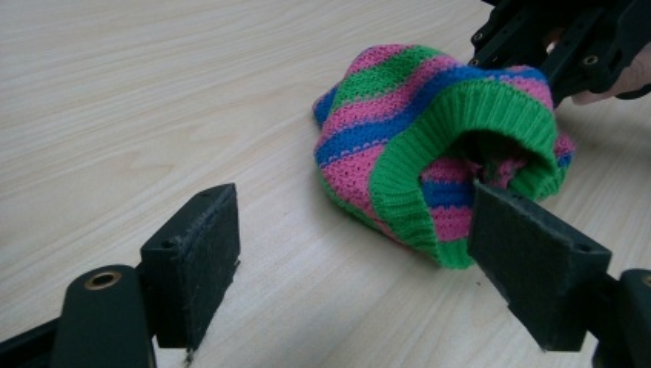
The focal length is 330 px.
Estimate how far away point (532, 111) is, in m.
0.142
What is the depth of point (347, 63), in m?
0.287
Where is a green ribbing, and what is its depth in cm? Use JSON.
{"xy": [381, 78], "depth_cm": 18.2}
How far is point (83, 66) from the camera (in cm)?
23.7
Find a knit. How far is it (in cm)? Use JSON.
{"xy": [435, 124], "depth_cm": 15.6}
